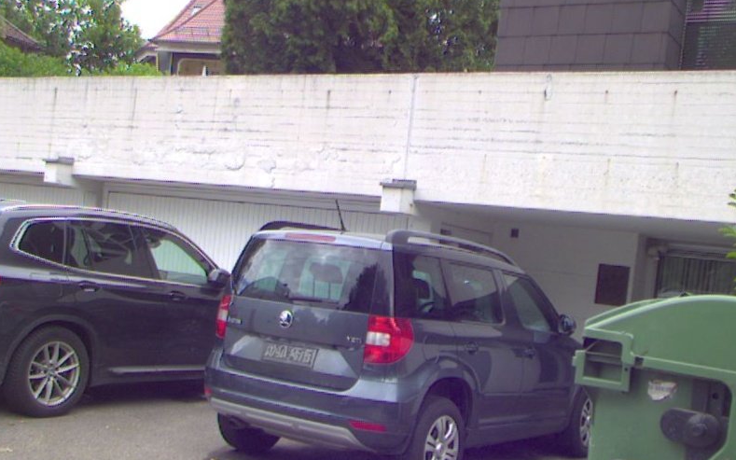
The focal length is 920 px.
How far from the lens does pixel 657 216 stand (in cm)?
862

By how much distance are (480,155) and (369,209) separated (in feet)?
5.99

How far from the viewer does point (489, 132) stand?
9.58 metres

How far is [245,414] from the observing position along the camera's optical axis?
5.98 meters

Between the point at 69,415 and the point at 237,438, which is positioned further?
the point at 69,415

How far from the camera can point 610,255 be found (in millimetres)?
11090

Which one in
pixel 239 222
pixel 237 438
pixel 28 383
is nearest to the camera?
pixel 237 438

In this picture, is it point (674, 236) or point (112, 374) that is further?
point (674, 236)

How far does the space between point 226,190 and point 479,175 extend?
376 centimetres

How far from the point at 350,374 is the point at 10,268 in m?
2.95

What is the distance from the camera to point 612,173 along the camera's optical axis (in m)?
8.88

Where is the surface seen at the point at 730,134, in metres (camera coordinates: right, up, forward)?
(3.25, 0.81, 8.35)

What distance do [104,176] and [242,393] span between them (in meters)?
7.27

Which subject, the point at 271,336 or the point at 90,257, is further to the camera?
the point at 90,257

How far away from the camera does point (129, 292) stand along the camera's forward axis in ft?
25.8

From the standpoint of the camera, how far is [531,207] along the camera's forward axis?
9.27 m

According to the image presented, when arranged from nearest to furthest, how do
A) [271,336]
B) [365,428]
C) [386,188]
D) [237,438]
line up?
1. [365,428]
2. [271,336]
3. [237,438]
4. [386,188]

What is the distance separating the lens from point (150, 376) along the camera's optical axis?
26.6 ft

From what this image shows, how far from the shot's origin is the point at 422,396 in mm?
5660

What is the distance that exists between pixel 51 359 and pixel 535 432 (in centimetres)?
385

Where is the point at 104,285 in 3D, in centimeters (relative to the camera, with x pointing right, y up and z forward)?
(-220, -45, 768)

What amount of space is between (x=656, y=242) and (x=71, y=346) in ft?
23.4

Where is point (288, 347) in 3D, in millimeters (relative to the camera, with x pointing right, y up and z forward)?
(-519, -739, 5968)
